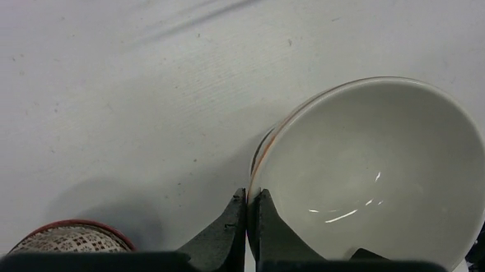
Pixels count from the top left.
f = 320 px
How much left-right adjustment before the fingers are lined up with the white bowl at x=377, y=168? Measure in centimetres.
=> Right 7.0 centimetres.
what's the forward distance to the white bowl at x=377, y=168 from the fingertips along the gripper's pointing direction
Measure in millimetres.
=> Around 36 millimetres.
